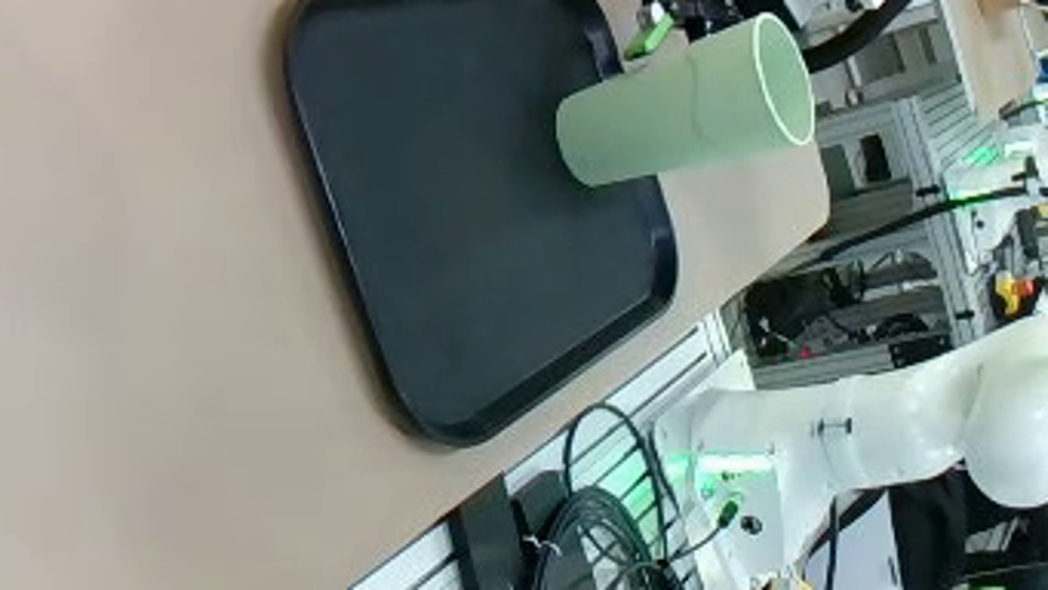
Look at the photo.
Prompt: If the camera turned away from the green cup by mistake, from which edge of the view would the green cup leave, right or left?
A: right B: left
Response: A

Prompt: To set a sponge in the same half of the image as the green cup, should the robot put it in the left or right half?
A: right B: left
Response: A

